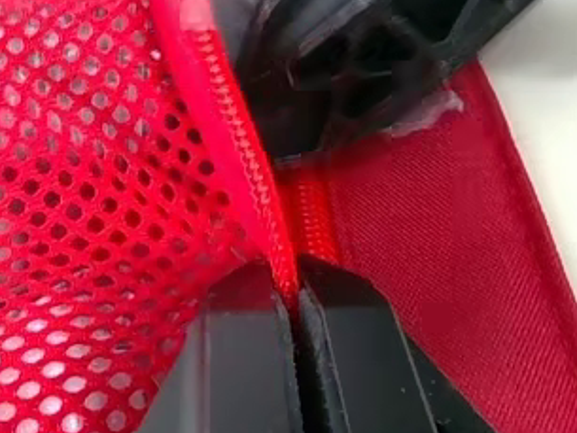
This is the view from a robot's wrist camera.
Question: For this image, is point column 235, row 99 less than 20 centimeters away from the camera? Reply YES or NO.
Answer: YES

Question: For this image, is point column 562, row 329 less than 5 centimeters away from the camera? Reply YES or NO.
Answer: NO

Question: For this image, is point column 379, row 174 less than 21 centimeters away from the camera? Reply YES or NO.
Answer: YES

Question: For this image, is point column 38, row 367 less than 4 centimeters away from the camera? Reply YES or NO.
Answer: NO

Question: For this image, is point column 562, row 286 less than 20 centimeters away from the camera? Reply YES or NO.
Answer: YES

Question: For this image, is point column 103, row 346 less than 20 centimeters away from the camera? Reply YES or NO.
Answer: YES

